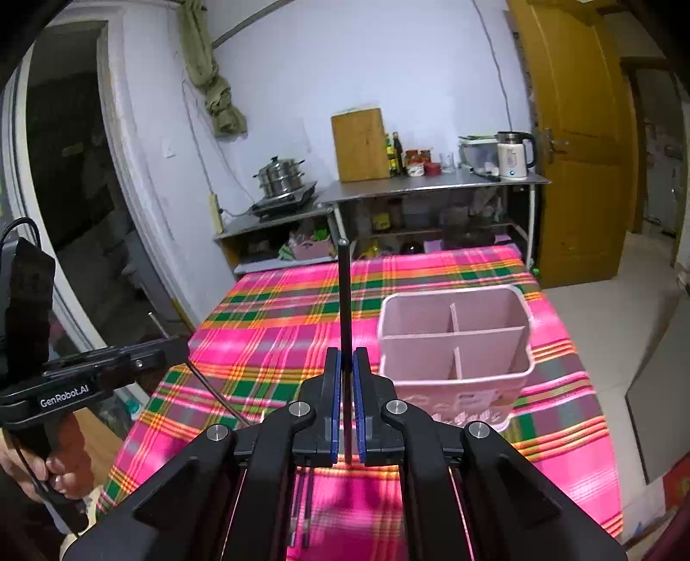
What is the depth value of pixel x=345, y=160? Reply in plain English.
I'd say 1500 millimeters.

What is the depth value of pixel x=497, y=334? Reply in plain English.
I'd say 226 millimeters.

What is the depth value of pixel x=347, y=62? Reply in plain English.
I'd say 1167 millimeters.

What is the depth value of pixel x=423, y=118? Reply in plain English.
I'd say 1290 millimeters.

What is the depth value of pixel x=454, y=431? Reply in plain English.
I'd say 70 millimeters.

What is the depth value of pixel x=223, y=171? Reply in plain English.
I'd say 1469 millimeters.

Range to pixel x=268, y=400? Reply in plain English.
The camera is 370 millimeters from pixel x=268, y=400.

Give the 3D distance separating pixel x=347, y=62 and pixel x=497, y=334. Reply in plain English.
Somewhere around 1711 millimeters.

